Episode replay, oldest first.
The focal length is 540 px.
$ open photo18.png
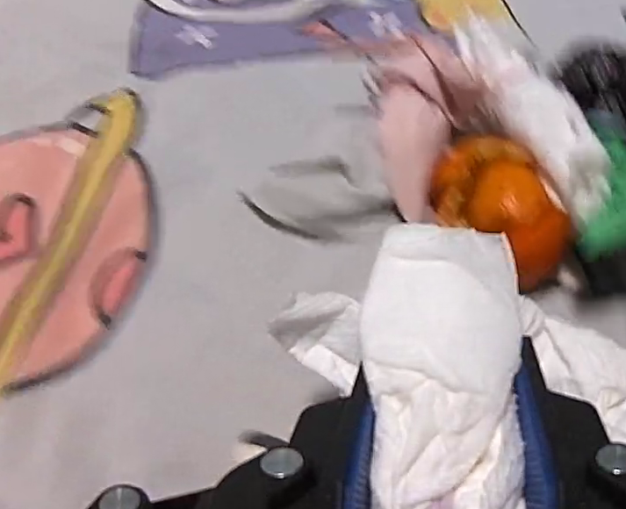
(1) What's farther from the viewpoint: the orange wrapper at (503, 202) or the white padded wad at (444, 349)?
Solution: The orange wrapper.
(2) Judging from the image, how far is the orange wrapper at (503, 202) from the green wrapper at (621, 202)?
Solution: Approximately 44 millimetres.
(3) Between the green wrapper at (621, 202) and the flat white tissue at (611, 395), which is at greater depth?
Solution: The green wrapper.
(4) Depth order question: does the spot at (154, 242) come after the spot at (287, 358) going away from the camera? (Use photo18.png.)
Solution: Yes.
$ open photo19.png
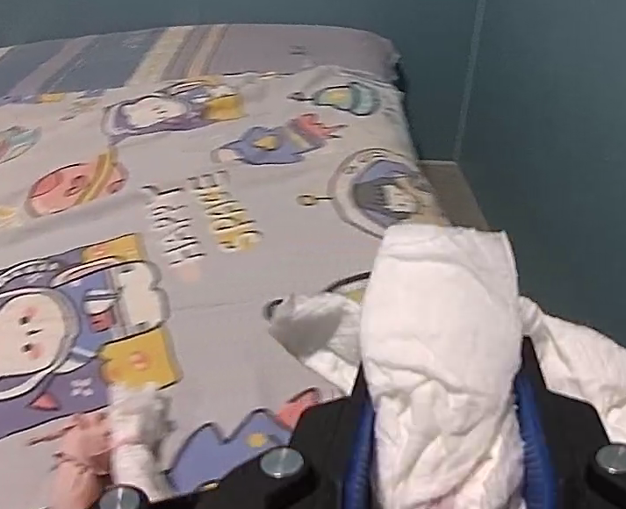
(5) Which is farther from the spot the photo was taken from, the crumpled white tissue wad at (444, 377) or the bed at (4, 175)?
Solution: The bed.
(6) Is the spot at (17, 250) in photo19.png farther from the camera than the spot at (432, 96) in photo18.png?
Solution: Yes.
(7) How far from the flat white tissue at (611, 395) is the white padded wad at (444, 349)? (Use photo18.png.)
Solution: Approximately 42 millimetres.
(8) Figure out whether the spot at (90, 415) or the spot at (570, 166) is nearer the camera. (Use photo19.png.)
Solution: The spot at (90, 415).
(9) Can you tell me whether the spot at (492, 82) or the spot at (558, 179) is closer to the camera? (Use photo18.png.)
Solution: The spot at (558, 179).
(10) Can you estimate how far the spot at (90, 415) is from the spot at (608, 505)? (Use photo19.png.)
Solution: Approximately 424 millimetres.
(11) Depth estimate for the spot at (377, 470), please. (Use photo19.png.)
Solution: Approximately 92 millimetres.
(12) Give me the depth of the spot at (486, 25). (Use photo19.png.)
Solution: Approximately 1471 millimetres.
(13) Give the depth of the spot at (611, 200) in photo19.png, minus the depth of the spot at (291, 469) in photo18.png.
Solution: 737 millimetres.
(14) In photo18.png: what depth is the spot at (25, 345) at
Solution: Approximately 180 millimetres.
